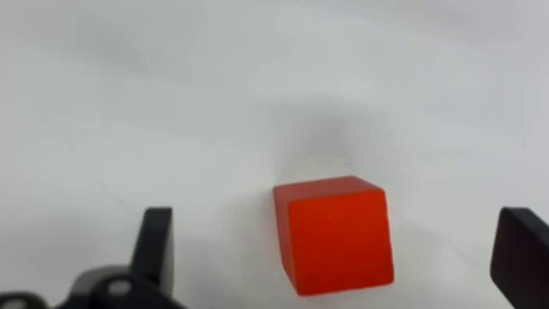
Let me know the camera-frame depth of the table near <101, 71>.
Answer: Depth: 18.6 cm.
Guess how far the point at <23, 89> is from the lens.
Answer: About 18.3 cm from the camera.
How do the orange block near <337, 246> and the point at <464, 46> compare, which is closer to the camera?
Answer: The nearer one is the orange block near <337, 246>.
